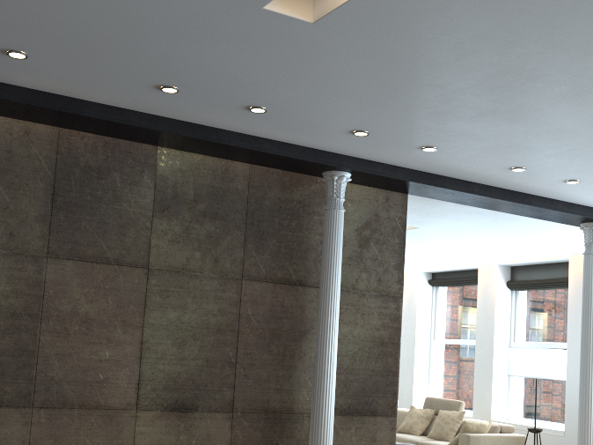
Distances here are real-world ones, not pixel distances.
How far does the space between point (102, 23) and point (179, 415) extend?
2.93 metres

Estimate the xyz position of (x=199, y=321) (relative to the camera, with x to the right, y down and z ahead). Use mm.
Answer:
(-719, 728, 5714)

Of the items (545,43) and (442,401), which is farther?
(442,401)

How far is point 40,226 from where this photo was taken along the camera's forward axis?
521cm

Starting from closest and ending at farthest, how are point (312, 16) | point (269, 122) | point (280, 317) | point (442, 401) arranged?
point (312, 16)
point (269, 122)
point (280, 317)
point (442, 401)

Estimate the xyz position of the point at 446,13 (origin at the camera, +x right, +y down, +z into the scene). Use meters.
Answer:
(0.66, -0.91, 3.50)

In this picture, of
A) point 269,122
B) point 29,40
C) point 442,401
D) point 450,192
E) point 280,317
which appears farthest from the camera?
point 442,401

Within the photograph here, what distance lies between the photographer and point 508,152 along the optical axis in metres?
5.66

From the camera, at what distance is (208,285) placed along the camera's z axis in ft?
19.0

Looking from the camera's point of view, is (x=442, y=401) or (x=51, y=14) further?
(x=442, y=401)

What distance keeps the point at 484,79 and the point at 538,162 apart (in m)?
1.84

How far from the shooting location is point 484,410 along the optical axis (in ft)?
38.3

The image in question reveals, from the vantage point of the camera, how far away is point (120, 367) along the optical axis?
5378 millimetres

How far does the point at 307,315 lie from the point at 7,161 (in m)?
2.53

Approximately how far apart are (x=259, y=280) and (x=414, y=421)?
20.4 ft

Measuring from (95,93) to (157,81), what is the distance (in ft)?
1.73

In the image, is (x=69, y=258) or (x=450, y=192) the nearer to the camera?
(x=69, y=258)

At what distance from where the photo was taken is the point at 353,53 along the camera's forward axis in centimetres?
401

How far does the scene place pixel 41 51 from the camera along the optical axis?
4227 millimetres

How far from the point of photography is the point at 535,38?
3.71 metres

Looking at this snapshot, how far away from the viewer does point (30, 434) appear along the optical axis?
5.02 metres

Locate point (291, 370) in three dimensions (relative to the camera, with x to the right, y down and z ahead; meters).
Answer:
(-0.04, 1.16, 6.06)

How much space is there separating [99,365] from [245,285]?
1.26 meters
